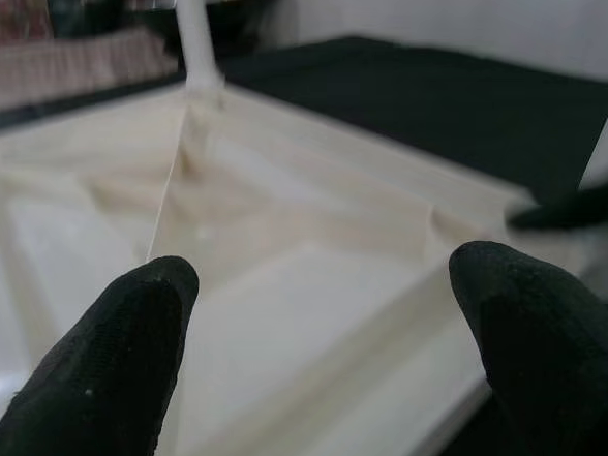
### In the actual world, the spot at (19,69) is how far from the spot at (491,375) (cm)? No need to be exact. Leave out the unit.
127

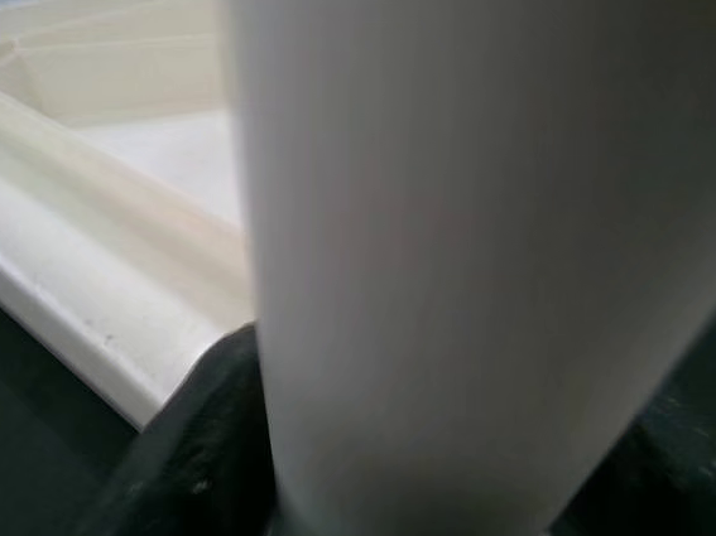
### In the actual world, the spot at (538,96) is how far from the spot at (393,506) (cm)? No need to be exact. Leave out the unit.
5

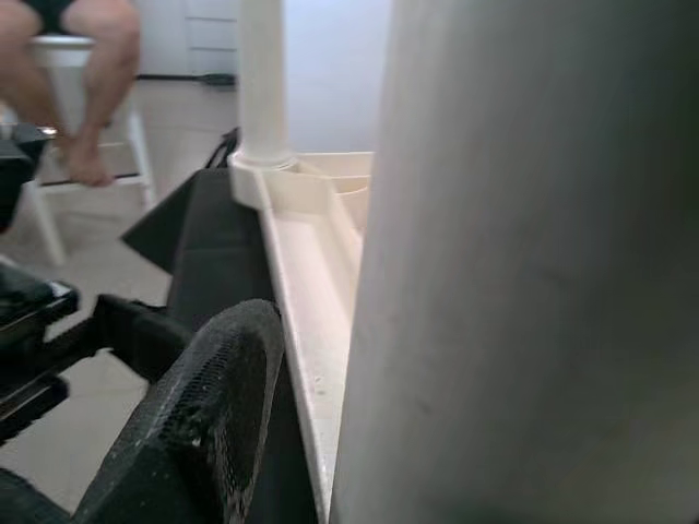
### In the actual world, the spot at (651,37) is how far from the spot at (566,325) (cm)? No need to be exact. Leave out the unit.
3

